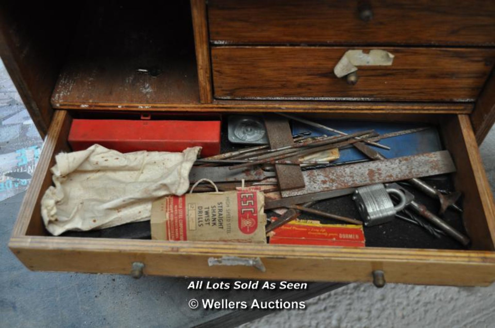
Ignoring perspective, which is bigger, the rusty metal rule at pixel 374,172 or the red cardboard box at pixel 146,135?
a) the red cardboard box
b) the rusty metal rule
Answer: b)
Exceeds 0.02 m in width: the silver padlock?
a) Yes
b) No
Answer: a)
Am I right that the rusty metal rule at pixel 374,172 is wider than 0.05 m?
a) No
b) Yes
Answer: a)
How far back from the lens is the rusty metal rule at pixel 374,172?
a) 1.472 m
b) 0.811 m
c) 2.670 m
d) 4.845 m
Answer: b)
